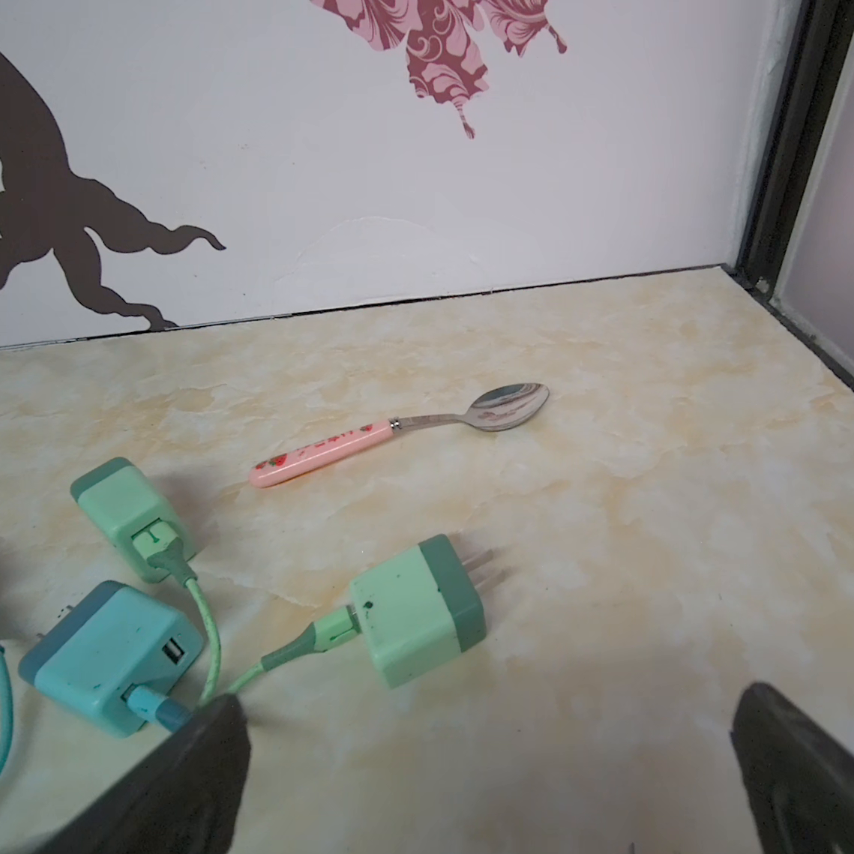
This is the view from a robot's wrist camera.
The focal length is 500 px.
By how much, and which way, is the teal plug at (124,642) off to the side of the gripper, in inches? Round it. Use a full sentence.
The lateral offset of the teal plug at (124,642) from the gripper fingertips is 6 in to the left.
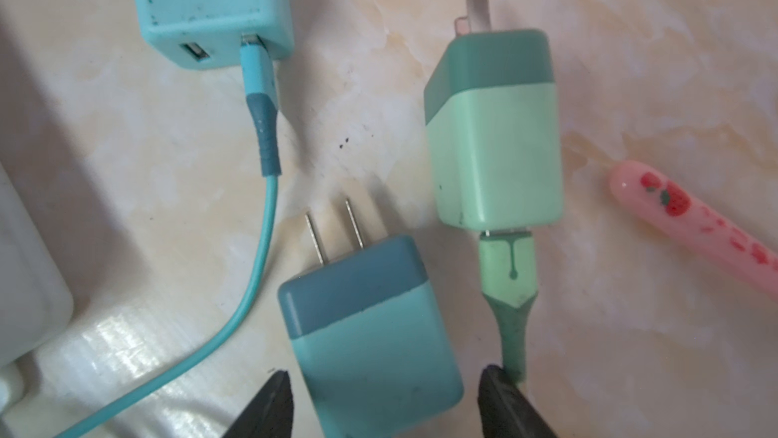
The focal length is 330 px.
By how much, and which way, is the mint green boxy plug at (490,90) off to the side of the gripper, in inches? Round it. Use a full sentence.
The lateral offset of the mint green boxy plug at (490,90) from the gripper fingertips is 1 in to the right.
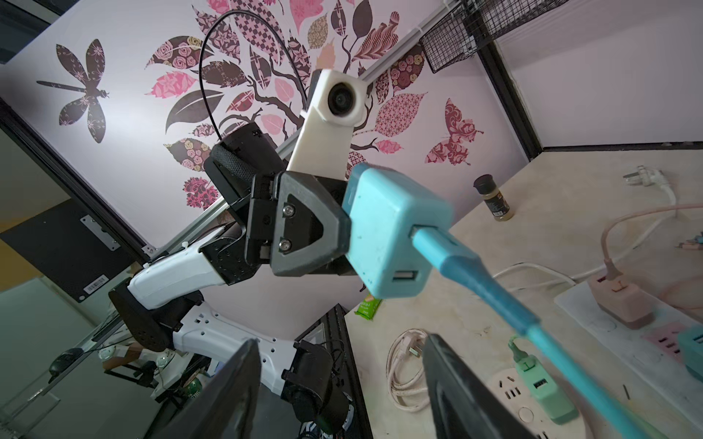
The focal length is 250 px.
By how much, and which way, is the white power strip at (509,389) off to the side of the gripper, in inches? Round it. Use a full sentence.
The lateral offset of the white power strip at (509,389) from the gripper fingertips is 8 in to the right.
